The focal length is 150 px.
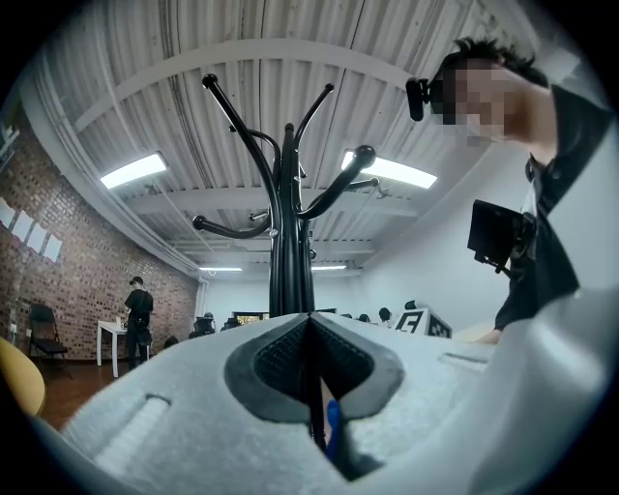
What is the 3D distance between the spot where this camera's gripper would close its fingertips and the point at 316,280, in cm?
493.3

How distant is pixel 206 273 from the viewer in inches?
156.54

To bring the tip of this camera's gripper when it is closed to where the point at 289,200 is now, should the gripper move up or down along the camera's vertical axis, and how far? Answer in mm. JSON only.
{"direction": "up", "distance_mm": 118}

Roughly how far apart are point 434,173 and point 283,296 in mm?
3167

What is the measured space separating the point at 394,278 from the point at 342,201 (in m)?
2.494

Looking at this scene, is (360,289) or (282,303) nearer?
(282,303)

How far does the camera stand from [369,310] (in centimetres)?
426.3

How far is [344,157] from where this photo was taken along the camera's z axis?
1.133 meters

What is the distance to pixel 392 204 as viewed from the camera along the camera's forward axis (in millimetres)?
2453

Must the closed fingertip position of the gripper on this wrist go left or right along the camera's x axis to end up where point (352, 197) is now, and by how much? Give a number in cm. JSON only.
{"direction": "right", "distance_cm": 74.6}

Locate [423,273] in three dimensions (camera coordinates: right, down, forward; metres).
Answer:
(2.358, 0.606, 2.504)

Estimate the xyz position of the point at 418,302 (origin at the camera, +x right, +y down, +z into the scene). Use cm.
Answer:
(235.3, 125.1, 255.4)

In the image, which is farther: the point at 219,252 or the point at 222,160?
the point at 219,252

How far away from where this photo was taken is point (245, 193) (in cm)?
203.0

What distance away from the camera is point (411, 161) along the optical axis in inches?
70.52

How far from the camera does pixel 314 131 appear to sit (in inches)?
56.99

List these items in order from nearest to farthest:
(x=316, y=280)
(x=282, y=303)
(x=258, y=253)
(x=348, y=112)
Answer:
(x=282, y=303), (x=348, y=112), (x=258, y=253), (x=316, y=280)

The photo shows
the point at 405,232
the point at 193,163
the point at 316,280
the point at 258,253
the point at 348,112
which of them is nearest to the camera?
the point at 348,112

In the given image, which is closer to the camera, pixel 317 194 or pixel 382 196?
pixel 382 196

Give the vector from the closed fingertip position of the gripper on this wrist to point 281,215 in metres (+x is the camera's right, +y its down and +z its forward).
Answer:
(-0.043, -0.092, 0.086)

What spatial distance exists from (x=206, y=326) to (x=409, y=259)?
155.82 inches

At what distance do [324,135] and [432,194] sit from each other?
7.504 feet

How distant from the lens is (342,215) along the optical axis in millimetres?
2944

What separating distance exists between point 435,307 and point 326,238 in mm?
2928

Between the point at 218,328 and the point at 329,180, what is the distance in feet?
16.744

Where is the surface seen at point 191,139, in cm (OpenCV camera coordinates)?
(-141.8, -126.6, 126.2)

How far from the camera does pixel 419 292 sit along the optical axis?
2.565 m
